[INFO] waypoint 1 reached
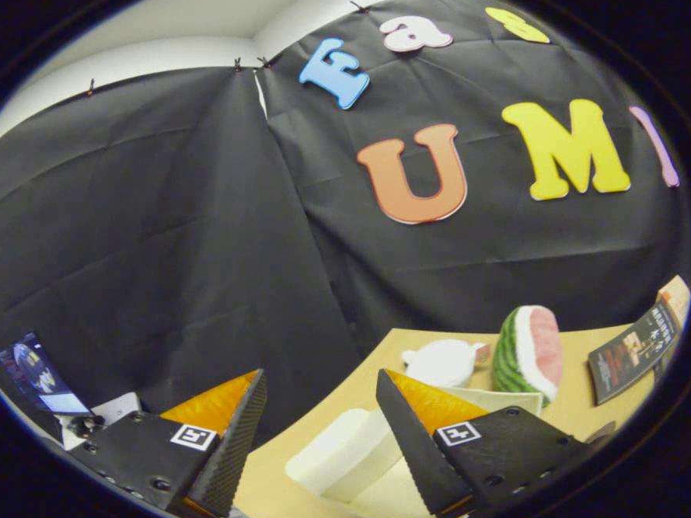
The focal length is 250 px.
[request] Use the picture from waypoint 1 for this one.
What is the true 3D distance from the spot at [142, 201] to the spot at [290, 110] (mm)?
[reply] 696 mm
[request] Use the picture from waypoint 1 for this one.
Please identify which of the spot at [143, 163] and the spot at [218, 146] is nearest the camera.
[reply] the spot at [143, 163]
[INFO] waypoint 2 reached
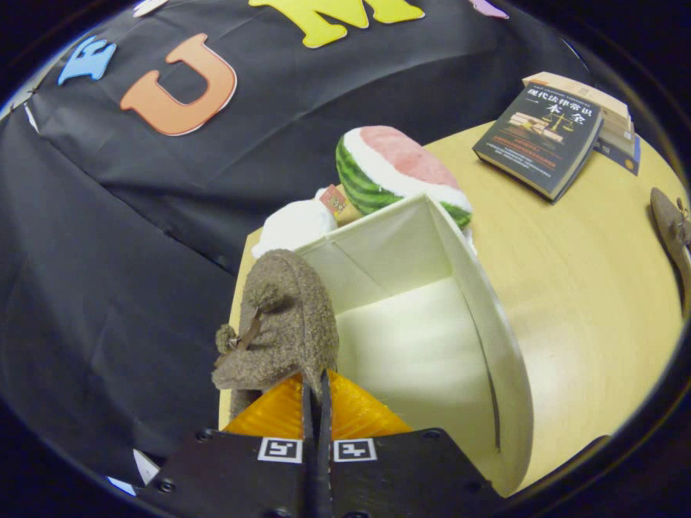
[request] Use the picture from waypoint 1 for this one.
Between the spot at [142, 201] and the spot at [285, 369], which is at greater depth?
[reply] the spot at [285, 369]
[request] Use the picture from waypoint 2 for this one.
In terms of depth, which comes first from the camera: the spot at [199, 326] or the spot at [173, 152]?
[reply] the spot at [173, 152]
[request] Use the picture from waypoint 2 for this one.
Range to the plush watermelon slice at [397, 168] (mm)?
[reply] 298 mm
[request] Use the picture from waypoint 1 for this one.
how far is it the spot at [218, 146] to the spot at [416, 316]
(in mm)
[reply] 1001 mm
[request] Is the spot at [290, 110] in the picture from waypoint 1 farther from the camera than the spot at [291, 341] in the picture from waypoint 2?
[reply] yes
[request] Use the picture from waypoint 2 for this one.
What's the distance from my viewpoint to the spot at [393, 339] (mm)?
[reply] 279 mm
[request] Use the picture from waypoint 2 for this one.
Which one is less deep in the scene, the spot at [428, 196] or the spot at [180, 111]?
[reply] the spot at [428, 196]
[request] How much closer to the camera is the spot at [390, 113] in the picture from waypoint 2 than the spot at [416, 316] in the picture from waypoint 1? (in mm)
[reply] 311 mm
